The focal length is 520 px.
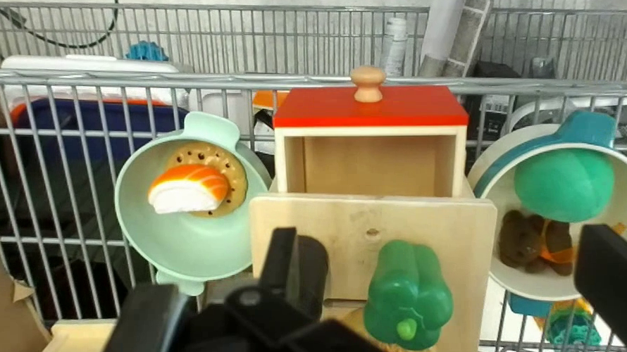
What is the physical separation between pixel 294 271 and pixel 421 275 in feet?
0.488

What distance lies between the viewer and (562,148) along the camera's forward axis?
0.336m

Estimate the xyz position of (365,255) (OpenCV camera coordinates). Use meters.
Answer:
(0.033, 0.049, 0.319)

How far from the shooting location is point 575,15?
91.6 cm

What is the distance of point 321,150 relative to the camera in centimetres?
40.1

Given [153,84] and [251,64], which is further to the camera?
[251,64]

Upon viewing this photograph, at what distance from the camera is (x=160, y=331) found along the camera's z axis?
0.100 meters

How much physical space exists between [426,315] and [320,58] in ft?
2.662

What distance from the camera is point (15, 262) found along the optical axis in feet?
1.843

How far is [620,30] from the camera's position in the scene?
36.56 inches

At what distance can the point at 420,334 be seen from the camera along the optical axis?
26.5 centimetres

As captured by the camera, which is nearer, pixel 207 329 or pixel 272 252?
pixel 207 329

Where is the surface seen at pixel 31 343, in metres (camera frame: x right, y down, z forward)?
(-0.270, 0.162, 0.511)

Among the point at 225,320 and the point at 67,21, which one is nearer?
the point at 225,320

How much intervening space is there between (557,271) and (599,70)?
2.420 ft

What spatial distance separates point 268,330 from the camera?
0.328 ft

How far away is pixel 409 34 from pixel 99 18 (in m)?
0.627

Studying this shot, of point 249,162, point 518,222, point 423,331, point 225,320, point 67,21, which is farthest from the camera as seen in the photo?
point 67,21

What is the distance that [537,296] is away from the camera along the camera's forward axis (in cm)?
37.2

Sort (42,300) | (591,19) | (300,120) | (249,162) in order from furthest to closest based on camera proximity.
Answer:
(591,19), (42,300), (249,162), (300,120)

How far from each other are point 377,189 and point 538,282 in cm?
14.4

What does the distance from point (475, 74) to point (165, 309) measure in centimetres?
89.1

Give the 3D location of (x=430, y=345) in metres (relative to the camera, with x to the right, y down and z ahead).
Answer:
(0.063, 0.091, 0.272)
